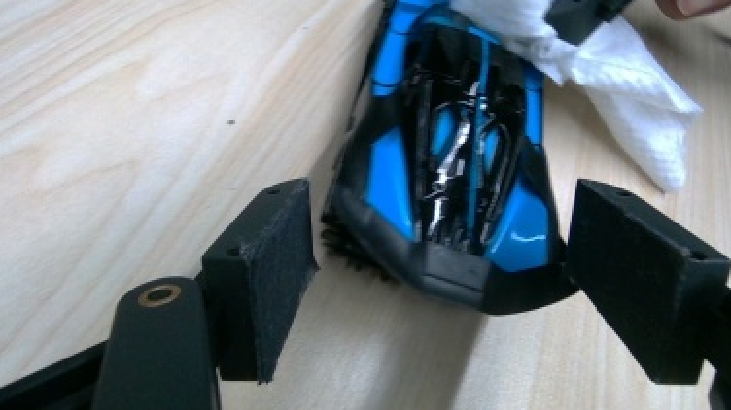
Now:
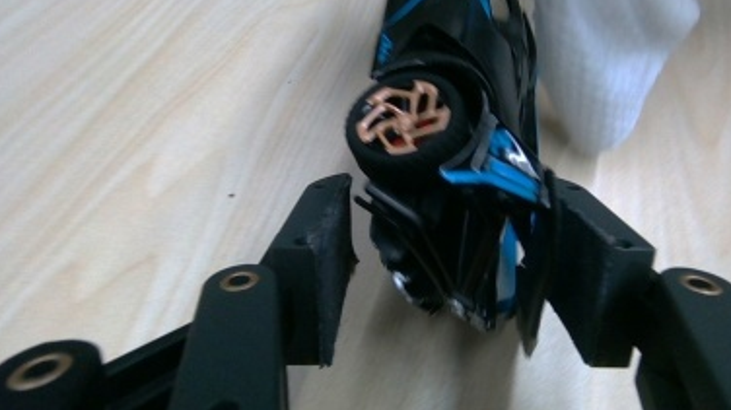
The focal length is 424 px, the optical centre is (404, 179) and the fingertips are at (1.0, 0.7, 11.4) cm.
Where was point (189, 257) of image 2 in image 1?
[177, 173]
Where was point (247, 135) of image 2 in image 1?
[256, 66]
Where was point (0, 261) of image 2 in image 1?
out of view
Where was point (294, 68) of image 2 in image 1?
[311, 17]
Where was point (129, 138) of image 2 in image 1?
[120, 31]
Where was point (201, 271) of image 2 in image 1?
[188, 191]
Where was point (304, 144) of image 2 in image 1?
[313, 93]
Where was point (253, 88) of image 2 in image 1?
[267, 22]
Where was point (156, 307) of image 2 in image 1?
[133, 216]
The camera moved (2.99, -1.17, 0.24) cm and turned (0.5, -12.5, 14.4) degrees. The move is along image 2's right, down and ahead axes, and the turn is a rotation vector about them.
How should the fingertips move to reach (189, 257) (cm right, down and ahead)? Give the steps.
In image 1: (177, 173)
Lens distortion: small
Corrected for the turn = (177, 173) rotated by (-0.5, 12.5, -14.4) degrees = (290, 218)
Parallax in x = 290 − 189 = 101 px
Pixels from centre = 290 − 404 = -114 px
Depth = (focal length × move right − pixels from centre × move ahead) / parallax = (424 × 2.99 − (-114) × 0.24) / 101 = (1267.76 − (-27.36)) / 101 = 1295.12 / 101 = 12.8 cm
Right of the camera = (x − centre x) × depth / focal length = (189 − 404) × 12.8 / 424 = -6.5 cm
Down from the camera = (y − centre y) × depth / focal length = (257 − 179) × 12.8 / 424 = 2.4 cm
Offset = (right, down, depth) − fingertips = (-6.5, 2.4, 12.8) − (1.0, 0.7, 11.4) = (-7.5, 1.7, 1.4) cm
Between the fingers? no
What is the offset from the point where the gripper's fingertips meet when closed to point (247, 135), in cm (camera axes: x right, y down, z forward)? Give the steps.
In image 1: (256, 66)
Lens distortion: small
Corrected for the turn = (256, 66) rotated by (-0.5, 12.5, -14.4) degrees = (332, 103)
Parallax in x = 332 − 247 = 85 px
Pixels from centre = 332 − 404 = -72 px
Depth = (focal length × move right − pixels from centre × move ahead) / parallax = (424 × 2.99 − (-72) × 0.24) / 85 = (1267.76 − (-17.28)) / 85 = 1285.04 / 85 = 15.1 cm
Right of the camera = (x − centre x) × depth / focal length = (247 − 404) × 15.1 / 424 = -5.6 cm
Down from the camera = (y − centre y) × depth / focal length = (135 − 179) × 15.1 / 424 = -1.6 cm
Offset = (right, down, depth) − fingertips = (-5.6, -1.6, 15.1) − (1.0, 0.7, 11.4) = (-6.6, -2.3, 3.7) cm
Between the fingers? no
